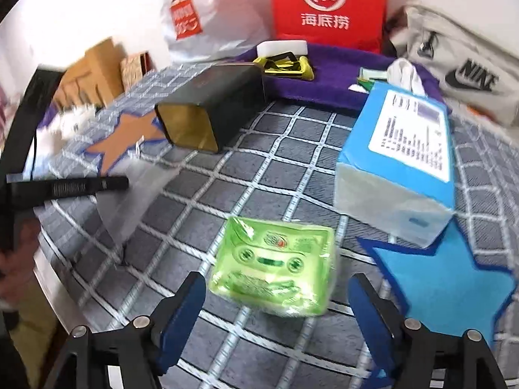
Operator: Considering only width, is the green tissue packet near x=273, y=267 narrow enough to pass between fingers opened to 0.16 m? (Y/N)
Robot: Y
Operator: Which way across the photo must the green tissue packet near x=273, y=267 be dragged so that it reaches the blue tissue pack near x=395, y=161? Answer right or left.
Robot: right
Operator: I need the image direction: is the blue tissue pack near x=395, y=161 up or down from the green tissue packet near x=273, y=267 in this shot?
Robot: up
